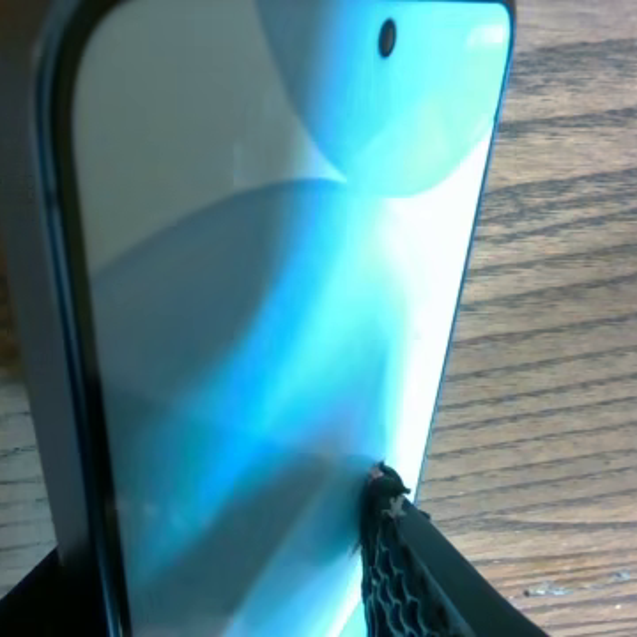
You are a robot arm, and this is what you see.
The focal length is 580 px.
Q1. which way in the cam pic up or down so the jaws face the phone
[A] up
[B] down
A1. [A] up

Q2. The phone, left or right of the fingertips, and how much?
A2. 0.9 cm to the right

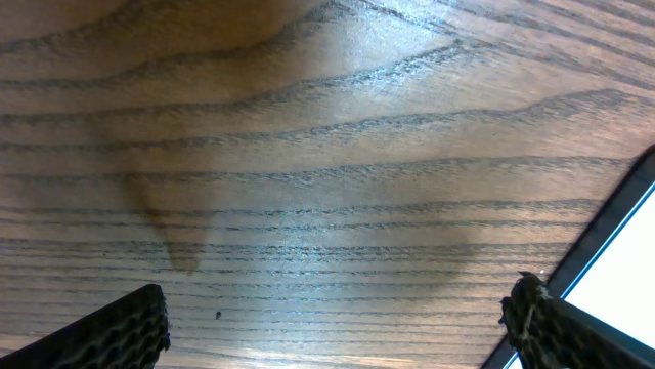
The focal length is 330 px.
Q3. The phone at pixel x=601, y=280, left or right of the fingertips, and how much?
[A] 10.4 cm to the left
[B] 10.4 cm to the right
A3. [B] 10.4 cm to the right

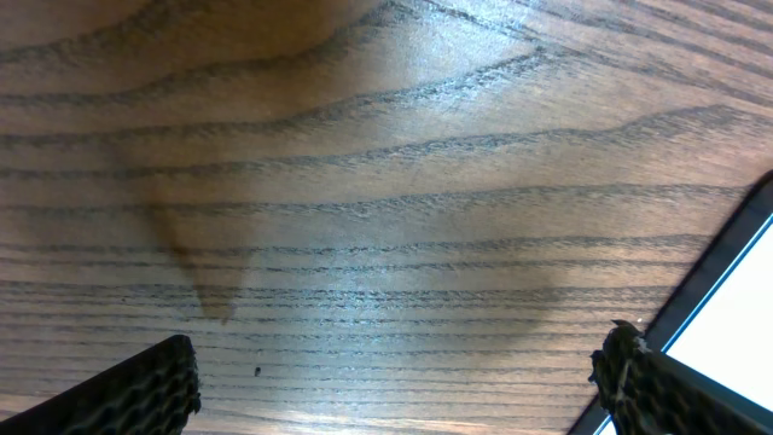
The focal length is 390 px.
Q4. The phone, left or right of the fingertips, and how much?
[A] 10.4 cm to the left
[B] 10.4 cm to the right
A4. [B] 10.4 cm to the right

